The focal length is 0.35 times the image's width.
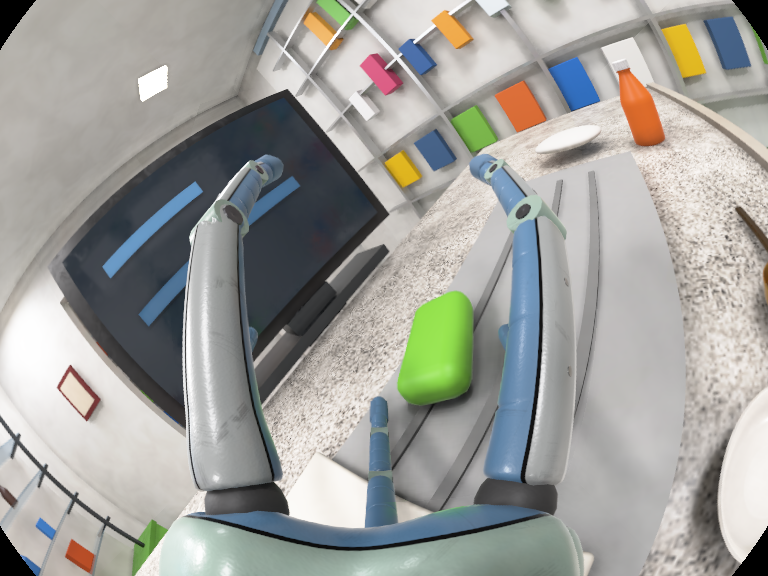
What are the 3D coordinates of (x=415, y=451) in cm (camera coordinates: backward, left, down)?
(-17.7, -2.3, 12.2)

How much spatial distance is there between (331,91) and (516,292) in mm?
2621

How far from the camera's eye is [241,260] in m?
0.062

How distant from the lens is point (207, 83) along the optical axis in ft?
6.394

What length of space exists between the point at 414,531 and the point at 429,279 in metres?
0.435

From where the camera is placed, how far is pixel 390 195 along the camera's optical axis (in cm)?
256.1

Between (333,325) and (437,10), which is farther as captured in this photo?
(437,10)

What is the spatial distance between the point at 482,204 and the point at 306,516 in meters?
0.610

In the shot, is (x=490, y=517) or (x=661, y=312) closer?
(x=490, y=517)

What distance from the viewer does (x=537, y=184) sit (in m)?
0.379

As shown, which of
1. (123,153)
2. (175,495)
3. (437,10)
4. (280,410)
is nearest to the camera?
(280,410)

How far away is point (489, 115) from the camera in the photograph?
1466 millimetres

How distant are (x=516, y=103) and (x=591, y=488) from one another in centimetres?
181.4

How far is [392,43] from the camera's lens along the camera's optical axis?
1.341 m

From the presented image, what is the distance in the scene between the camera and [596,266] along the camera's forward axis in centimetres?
18.4

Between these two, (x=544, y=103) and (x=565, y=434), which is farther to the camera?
(x=544, y=103)

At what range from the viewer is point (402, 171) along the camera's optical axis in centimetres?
216.3

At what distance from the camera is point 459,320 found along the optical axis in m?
0.213

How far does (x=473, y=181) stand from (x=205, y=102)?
11.270ft

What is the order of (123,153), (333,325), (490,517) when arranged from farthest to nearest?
(123,153) → (333,325) → (490,517)

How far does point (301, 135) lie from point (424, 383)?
627 millimetres

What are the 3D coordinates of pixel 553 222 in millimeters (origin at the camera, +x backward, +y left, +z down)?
(-64, -47, -18)

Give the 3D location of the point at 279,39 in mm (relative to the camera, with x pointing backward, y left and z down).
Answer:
(-1613, 952, -2265)
